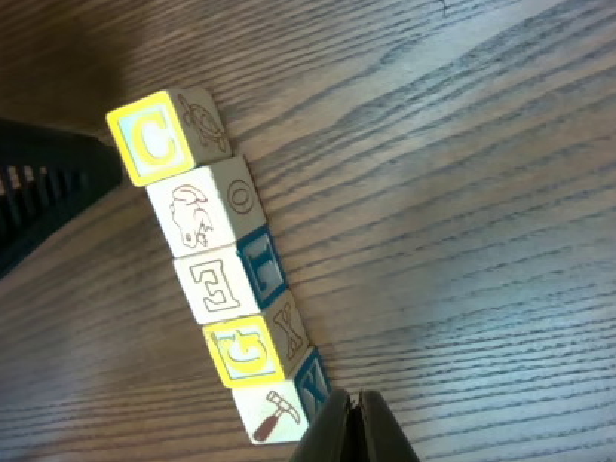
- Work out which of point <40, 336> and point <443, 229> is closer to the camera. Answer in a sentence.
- Comparing point <40, 336> and point <443, 229>, the smaller distance from the camera belongs to point <443, 229>.
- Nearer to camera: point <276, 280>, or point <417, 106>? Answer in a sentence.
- Of point <276, 280> and point <417, 106>, the one in front from the camera's view is point <417, 106>.
